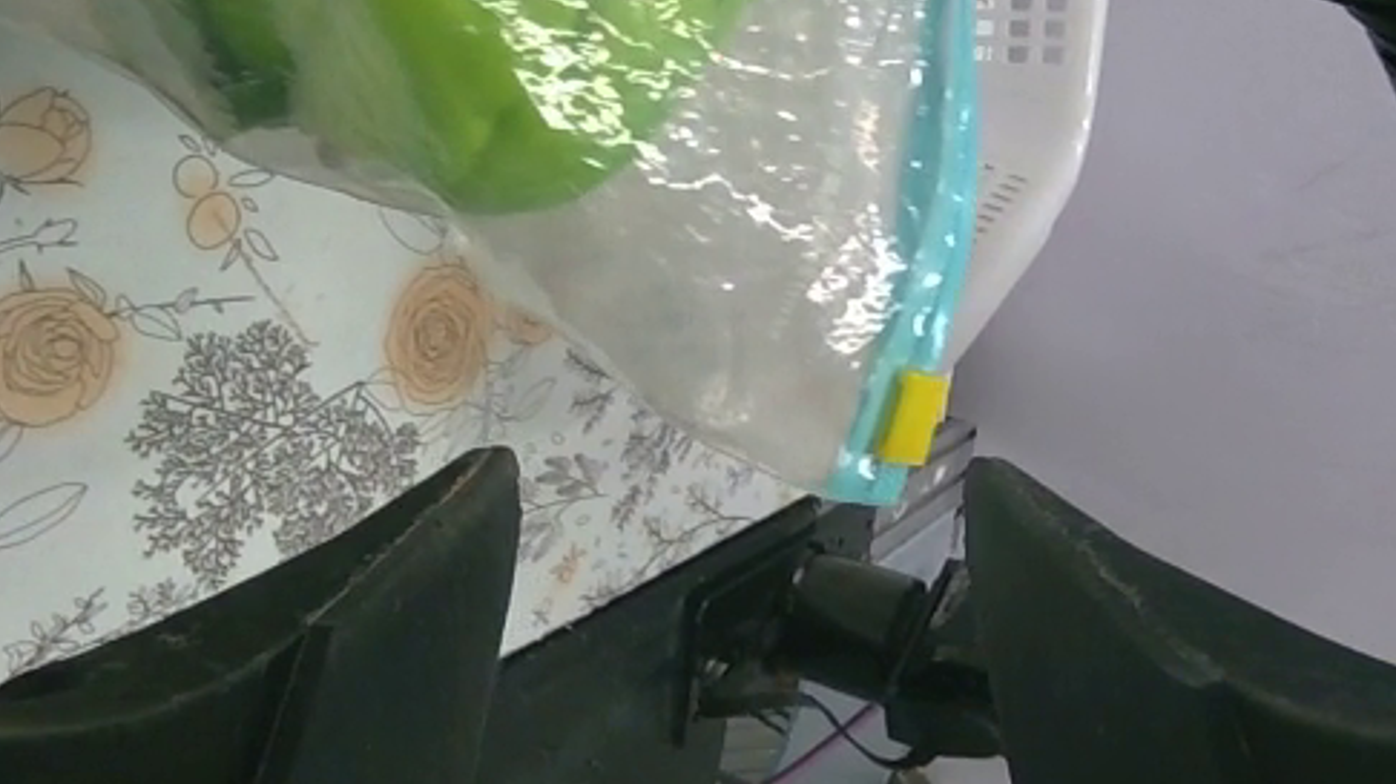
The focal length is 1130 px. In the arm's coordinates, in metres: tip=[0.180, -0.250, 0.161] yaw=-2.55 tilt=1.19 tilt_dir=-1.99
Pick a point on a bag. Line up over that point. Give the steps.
Bag: pixel (713, 193)
Going straight down, the gripper lands at: (53, 326)
Offset right in the image ≈ 0.005 m
Offset up in the image ≈ 0.038 m
Image right, in the arm's axes = (cos(yaw), sin(yaw)) = (cos(-2.55), sin(-2.55)) = (-0.830, -0.558)
Image up, in the arm's axes = (-sin(yaw), cos(yaw)) = (0.558, -0.830)
Move = offset right · image right + offset up · image up = 0.005 · (-0.830, -0.558) + 0.038 · (0.558, -0.830) = (0.017, -0.034) m
Target = tip + move = (0.180, -0.250) + (0.017, -0.034) = (0.197, -0.284) m
Distance to move = √(0.017² + (-0.034)²) = 0.038 m
Lined up before the move (within 0.02 m)? 0.038 ≥ 0.02, so no
